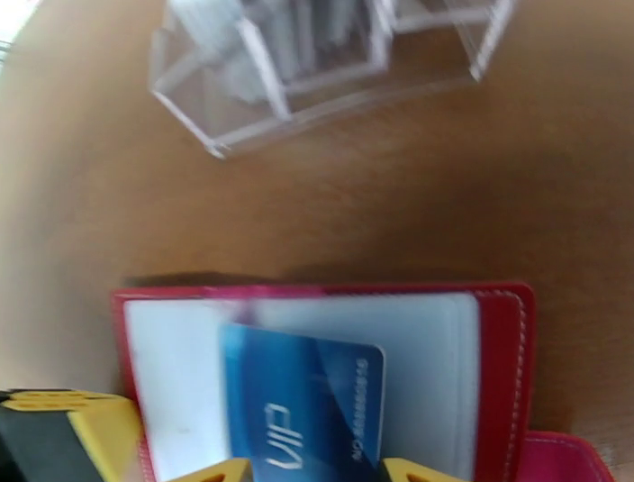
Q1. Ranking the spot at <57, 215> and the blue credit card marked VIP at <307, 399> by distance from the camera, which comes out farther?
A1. spot at <57, 215>

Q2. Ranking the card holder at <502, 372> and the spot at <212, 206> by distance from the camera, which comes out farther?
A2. spot at <212, 206>

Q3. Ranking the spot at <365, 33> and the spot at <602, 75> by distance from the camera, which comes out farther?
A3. spot at <365, 33>

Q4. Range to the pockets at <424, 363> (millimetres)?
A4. 91

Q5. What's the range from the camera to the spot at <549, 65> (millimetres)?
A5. 86

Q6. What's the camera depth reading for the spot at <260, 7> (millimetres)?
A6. 71

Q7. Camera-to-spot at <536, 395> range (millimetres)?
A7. 85

